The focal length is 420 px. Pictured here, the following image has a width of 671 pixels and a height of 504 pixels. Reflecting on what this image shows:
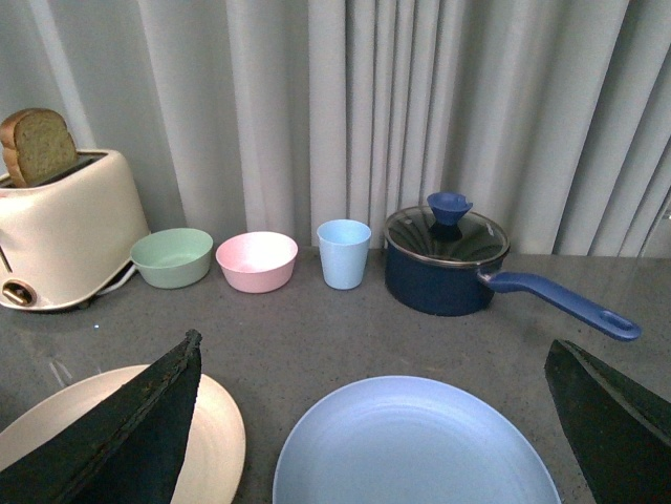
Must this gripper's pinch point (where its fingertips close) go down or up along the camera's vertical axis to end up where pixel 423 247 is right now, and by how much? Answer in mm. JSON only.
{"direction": "up", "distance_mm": 35}

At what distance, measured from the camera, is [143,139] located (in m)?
0.662

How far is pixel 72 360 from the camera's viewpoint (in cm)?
47.4

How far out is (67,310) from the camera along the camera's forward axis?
0.551 metres

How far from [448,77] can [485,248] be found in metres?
0.233

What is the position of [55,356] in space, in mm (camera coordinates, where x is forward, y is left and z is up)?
(480, 326, -115)

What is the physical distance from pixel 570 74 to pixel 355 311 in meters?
0.428

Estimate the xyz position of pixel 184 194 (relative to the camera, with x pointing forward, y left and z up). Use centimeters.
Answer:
(67.3, 24.5, 10.1)

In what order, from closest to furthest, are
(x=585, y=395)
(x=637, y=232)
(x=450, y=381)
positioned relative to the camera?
(x=585, y=395) < (x=450, y=381) < (x=637, y=232)

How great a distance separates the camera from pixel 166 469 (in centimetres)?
8.3

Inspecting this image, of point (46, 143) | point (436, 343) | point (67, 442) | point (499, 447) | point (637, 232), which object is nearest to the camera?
point (67, 442)

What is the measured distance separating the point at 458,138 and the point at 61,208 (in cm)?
54.7

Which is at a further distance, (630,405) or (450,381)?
(450,381)

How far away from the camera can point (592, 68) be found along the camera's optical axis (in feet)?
1.743

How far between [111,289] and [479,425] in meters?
0.506

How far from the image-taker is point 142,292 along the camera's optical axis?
1.925 ft

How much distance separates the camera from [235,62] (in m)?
0.553

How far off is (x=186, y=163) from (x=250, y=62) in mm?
190

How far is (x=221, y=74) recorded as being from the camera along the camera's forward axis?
0.598m

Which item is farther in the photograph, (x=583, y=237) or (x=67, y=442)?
(x=583, y=237)

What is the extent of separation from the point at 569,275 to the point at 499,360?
0.248 metres

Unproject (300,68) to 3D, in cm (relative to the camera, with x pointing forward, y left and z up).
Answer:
(58.1, 5.0, 26.3)

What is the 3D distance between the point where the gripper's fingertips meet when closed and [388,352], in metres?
0.405

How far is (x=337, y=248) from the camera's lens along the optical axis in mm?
556

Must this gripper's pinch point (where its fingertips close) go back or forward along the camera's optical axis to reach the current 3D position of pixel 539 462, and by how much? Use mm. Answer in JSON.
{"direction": "forward", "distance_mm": 241}

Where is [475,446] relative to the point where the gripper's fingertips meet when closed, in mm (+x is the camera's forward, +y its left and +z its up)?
(274, -118, -148)

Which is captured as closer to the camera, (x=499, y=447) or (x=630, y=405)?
(x=630, y=405)
